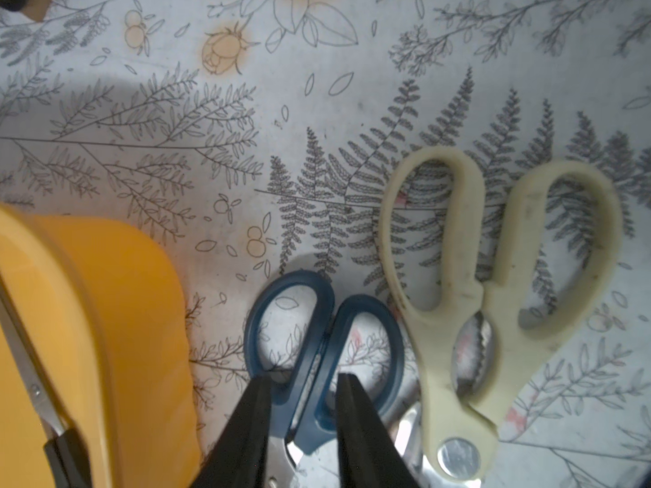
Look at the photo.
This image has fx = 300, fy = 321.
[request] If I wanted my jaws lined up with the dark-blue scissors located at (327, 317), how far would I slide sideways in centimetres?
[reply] Right 1.0 centimeters
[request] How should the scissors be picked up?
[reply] Grip them by the handles and keep clear of the blades.
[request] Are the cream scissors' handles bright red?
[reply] No, they're cream.
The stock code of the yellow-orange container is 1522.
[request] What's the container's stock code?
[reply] The container's stock code is 1522.
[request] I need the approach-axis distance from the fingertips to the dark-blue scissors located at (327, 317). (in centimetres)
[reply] About 3.4 centimeters
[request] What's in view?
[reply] Scissors, a container, a plant-patterned surface, and dark gripper fingers.
